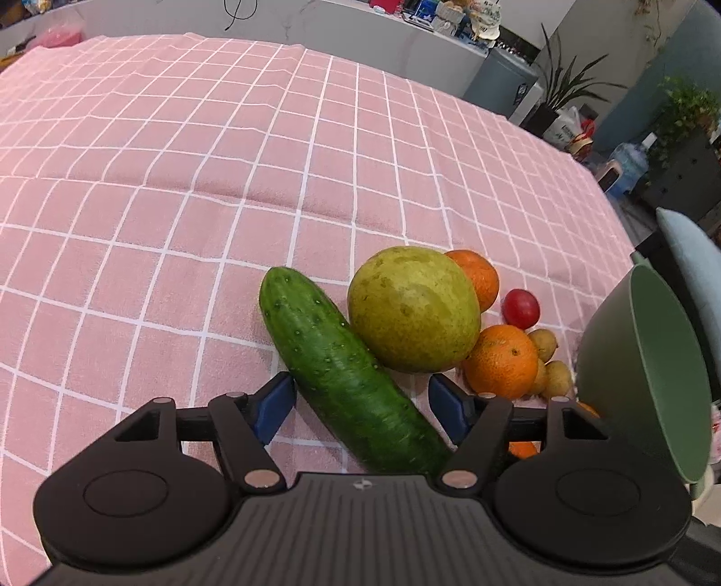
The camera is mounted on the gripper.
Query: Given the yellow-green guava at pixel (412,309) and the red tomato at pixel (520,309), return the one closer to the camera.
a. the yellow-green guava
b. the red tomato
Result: a.
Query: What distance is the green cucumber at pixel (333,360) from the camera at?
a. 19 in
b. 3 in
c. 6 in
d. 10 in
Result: c.
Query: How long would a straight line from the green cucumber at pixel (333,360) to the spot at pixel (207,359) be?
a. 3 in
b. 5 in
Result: a.
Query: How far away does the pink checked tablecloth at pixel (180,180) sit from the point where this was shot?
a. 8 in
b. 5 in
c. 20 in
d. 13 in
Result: a.
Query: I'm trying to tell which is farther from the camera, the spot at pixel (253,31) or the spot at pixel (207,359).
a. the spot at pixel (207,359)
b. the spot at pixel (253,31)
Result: b.
